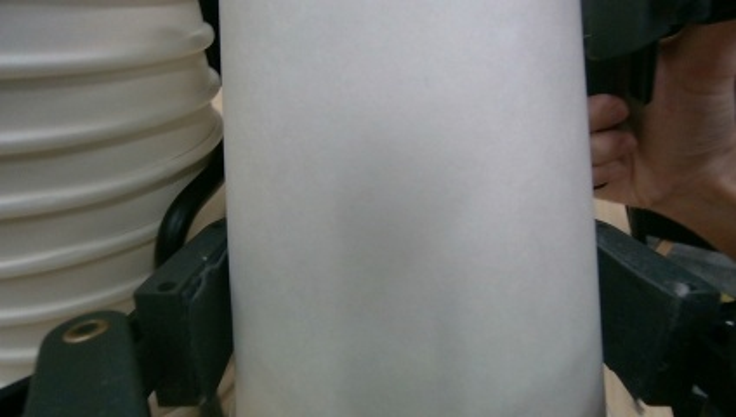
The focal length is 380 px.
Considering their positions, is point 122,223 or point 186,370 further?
point 122,223

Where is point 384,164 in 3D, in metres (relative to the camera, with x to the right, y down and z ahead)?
(0.002, -0.006, 0.053)

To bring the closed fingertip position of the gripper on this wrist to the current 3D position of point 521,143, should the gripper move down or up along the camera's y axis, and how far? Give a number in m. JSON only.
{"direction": "up", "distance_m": 0.017}

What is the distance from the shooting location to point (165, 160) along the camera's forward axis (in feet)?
0.300

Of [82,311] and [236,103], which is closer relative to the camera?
[236,103]

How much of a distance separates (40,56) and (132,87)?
1.6 centimetres

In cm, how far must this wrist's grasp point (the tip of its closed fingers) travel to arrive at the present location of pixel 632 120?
12.4

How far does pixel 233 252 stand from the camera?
0.225ft

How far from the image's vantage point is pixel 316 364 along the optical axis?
5.8 cm

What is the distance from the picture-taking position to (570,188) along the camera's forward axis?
0.060 m

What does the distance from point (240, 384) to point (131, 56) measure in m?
0.069

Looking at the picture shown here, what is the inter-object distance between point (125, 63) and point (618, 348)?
11.0 centimetres

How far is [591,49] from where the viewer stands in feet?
0.323

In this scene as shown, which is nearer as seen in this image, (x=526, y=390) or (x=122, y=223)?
(x=526, y=390)

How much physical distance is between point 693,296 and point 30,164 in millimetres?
118

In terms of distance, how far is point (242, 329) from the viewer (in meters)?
0.068

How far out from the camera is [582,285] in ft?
0.206

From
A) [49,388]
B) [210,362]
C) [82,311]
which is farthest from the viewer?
[82,311]

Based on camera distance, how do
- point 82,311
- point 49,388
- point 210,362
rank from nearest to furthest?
1. point 49,388
2. point 210,362
3. point 82,311

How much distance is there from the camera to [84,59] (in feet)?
0.230

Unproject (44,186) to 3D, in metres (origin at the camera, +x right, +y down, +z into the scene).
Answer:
(-0.066, -0.004, 0.076)

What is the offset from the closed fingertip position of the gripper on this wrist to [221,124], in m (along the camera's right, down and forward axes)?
(-0.055, -0.034, 0.002)

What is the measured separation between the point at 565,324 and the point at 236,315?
57 mm

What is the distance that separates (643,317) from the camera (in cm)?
6.2

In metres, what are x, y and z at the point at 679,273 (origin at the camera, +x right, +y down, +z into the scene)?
(0.051, 0.011, 0.061)

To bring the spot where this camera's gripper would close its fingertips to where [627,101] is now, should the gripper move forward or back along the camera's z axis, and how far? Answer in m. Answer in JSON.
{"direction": "forward", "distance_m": 0.043}

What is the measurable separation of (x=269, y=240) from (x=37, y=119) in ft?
0.172
